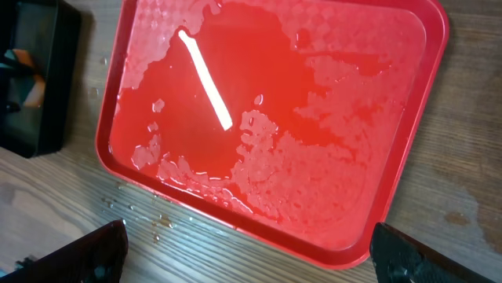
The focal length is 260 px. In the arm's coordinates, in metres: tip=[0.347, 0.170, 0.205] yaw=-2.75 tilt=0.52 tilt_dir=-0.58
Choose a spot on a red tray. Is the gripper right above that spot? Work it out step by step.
Red tray: pixel (352, 93)
Where the gripper would land: (306, 170)
Gap right in the image ≈ 0.049 m
Gap up in the image ≈ 0.086 m
Image right, in the arm's axes = (cos(yaw), sin(yaw)) = (cos(-2.75), sin(-2.75)) = (-0.924, -0.382)
Image up, in the arm's axes = (-sin(yaw), cos(yaw)) = (0.382, -0.924)
Move = gap right * image right + gap up * image up = 0.049 * (-0.924, -0.382) + 0.086 * (0.382, -0.924) = (-0.012, -0.098) m
New position = tip + move = (0.347, 0.170) + (-0.012, -0.098) = (0.335, 0.072) m
Length of the move = sqrt((-0.012)^2 + (-0.098)^2) = 0.099 m
Lined up (within 0.02 m)? 0.099 >= 0.02, so no
